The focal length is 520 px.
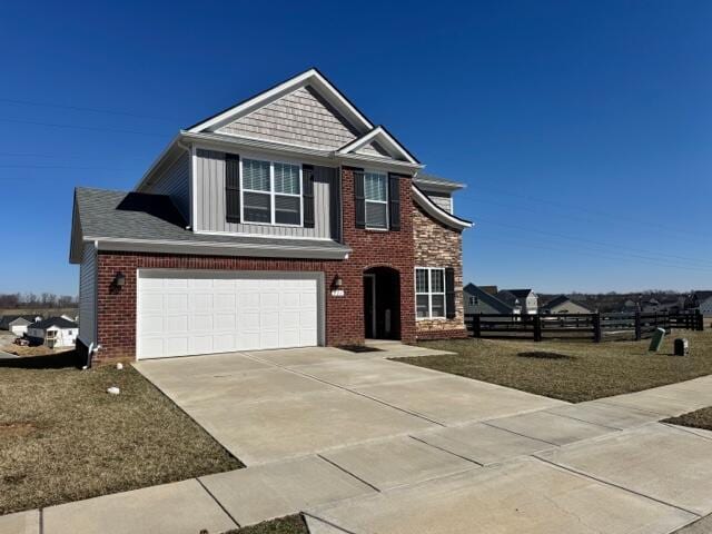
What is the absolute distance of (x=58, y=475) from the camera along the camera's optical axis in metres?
4.93

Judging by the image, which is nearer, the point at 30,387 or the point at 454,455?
the point at 454,455

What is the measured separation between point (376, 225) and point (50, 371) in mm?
9658

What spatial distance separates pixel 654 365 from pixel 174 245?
483 inches

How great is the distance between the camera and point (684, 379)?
1093 centimetres

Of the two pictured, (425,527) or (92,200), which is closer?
(425,527)

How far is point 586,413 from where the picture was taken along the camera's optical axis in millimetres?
7707

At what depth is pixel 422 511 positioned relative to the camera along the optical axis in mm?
4332

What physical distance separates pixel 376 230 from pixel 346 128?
3482 millimetres

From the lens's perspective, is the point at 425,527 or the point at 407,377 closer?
the point at 425,527

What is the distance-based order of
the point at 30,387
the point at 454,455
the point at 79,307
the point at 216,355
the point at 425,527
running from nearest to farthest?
the point at 425,527 < the point at 454,455 < the point at 30,387 < the point at 216,355 < the point at 79,307

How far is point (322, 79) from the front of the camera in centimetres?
1602

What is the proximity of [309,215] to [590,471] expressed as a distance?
11.4m

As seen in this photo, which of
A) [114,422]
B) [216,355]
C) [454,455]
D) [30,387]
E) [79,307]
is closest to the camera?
[454,455]

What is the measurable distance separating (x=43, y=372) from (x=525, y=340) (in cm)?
1697

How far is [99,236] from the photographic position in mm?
11617

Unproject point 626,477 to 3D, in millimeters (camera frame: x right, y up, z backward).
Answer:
(2680, -2086, -5137)

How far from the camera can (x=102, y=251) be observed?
11.8m

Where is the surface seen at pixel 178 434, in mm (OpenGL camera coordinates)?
(-2181, -2058, -6383)

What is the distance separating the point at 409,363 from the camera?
12.4m

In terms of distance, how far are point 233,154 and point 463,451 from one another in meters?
10.8

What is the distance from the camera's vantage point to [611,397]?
8922mm

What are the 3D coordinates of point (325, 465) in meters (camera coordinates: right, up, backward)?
(-0.32, -2.06, -5.38)
